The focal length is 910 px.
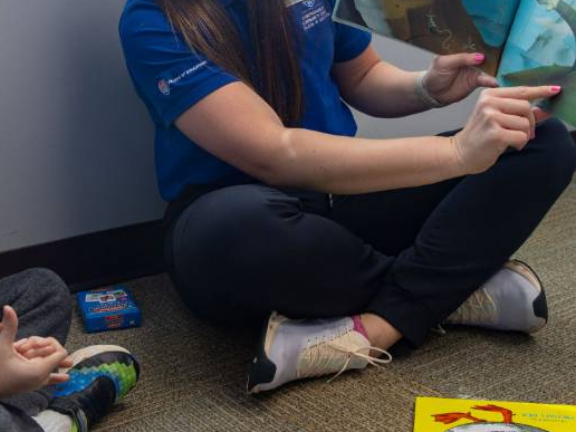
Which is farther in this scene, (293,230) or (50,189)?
(50,189)

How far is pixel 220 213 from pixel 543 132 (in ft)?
1.45

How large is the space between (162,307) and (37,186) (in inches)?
11.7

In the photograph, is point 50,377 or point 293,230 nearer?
point 50,377

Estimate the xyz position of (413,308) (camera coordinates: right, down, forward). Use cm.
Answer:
(16, 12, 125)

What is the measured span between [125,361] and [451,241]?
1.51ft

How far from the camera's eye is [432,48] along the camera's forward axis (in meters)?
1.20

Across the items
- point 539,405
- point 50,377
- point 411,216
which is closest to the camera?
point 50,377

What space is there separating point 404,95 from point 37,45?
600 mm

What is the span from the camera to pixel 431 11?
1.18 m

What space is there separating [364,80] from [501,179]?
1.19ft

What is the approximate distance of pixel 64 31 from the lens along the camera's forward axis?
1.48 m

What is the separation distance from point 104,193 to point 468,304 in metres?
0.66

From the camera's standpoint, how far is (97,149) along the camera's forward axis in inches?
61.6

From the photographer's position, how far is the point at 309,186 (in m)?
1.18

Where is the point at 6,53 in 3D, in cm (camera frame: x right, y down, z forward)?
(-46, -26, 143)

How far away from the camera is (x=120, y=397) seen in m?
1.13

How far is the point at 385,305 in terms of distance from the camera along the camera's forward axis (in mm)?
1246

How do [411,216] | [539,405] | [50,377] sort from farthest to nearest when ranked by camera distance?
[411,216] → [539,405] → [50,377]

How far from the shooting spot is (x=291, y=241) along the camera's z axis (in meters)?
1.16

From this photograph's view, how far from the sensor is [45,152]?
1.50 meters

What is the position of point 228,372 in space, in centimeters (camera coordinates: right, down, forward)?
(-8, 21, 124)

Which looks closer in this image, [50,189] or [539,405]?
[539,405]
